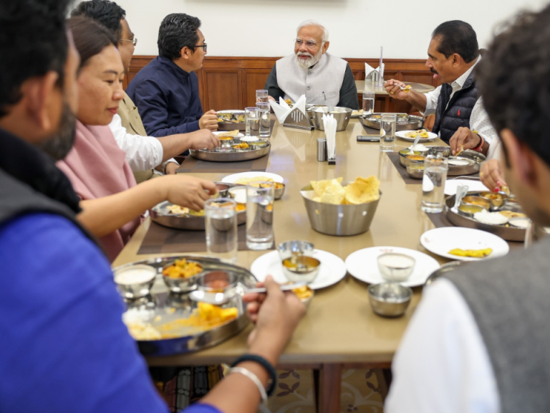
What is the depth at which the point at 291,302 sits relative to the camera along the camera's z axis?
1055 mm

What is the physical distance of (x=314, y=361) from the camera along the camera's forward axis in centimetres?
99

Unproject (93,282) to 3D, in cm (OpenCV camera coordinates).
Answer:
(-23, 10, 67)

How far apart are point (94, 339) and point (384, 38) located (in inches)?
220

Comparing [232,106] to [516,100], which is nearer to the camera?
[516,100]

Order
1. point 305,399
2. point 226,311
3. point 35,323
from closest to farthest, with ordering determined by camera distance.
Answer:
point 35,323
point 226,311
point 305,399

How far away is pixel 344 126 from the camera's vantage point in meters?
3.21

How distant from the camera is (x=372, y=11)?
561 centimetres

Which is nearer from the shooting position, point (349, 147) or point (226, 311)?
point (226, 311)

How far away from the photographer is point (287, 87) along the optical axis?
414cm

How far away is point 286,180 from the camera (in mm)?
2088

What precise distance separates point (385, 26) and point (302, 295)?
516cm

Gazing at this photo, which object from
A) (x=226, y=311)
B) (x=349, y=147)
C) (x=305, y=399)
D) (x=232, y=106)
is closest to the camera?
(x=226, y=311)

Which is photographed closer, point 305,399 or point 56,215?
point 56,215

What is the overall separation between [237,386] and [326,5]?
5.34m

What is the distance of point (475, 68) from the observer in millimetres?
877

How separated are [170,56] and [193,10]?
2.45 metres

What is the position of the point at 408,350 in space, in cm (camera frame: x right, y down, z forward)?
(16, 17, 60)

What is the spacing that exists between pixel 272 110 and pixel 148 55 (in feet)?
7.72

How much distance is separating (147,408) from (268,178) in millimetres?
1386

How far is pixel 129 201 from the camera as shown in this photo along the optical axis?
1.54 m

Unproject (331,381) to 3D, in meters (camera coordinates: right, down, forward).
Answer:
(0.12, 0.35, 1.05)

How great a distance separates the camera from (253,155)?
245 cm
